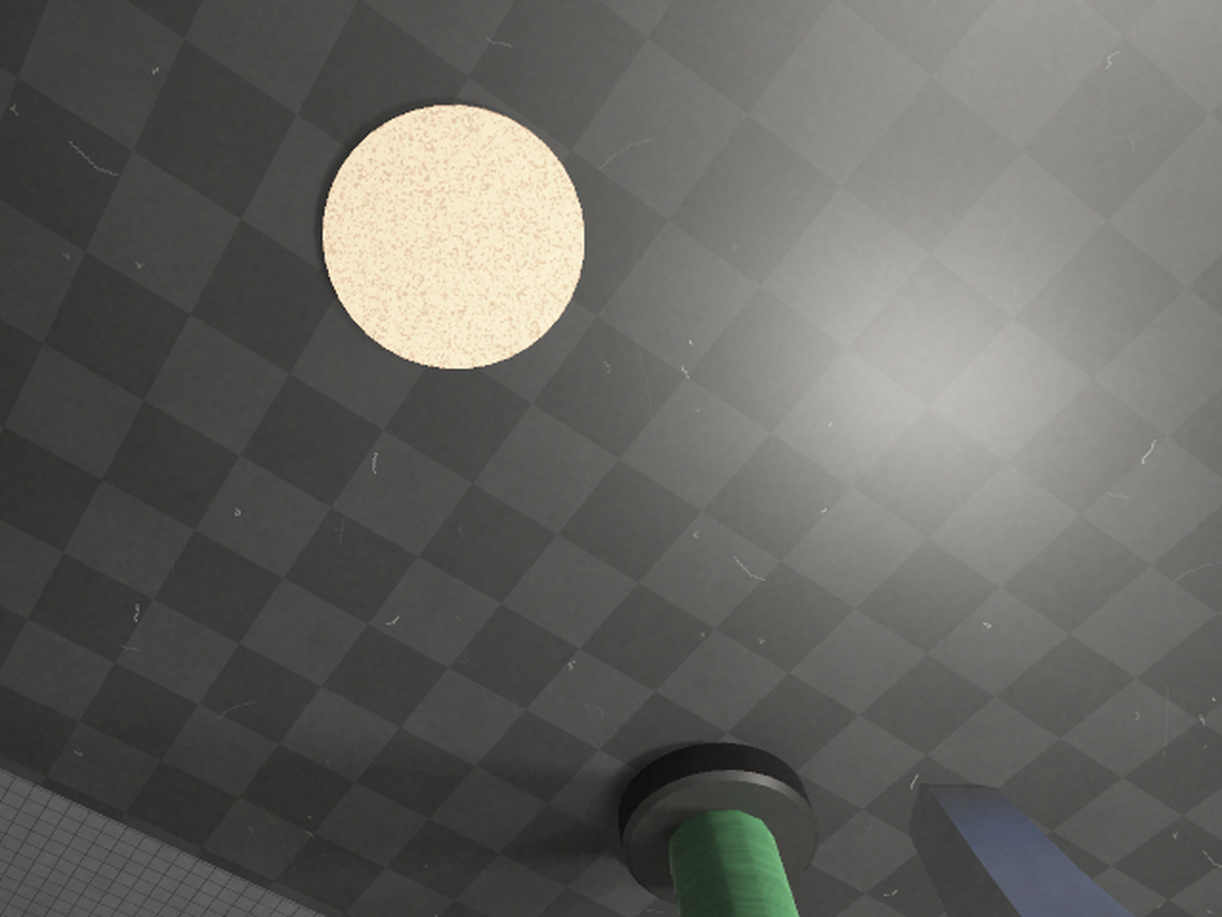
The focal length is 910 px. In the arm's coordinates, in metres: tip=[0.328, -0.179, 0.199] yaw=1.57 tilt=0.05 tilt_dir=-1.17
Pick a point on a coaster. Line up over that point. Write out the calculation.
Coaster: pixel (453, 235)
Where the gripper would land: (469, 231)
Offset right in the image ≈ -0.006 m
Offset up in the image ≈ -0.002 m
Image right, in the arm's axes = (cos(yaw), sin(yaw)) = (cos(1.57), sin(1.57)) = (0.001, 1.000)
Image up, in the arm's axes = (-sin(yaw), cos(yaw)) = (-1.000, 0.001)
Move = offset right * image right + offset up * image up = -0.006 * (0.001, 1.000) + (-0.002) * (-1.000, 0.001) = (0.002, -0.006) m
New position = tip + move = (0.328, -0.179) + (0.002, -0.006) = (0.330, -0.185) m
Length of the move = sqrt(0.002^2 + (-0.006)^2) = 0.006 m
Lined up before the move (within 0.02 m)? 0.006 < 0.02, so yes
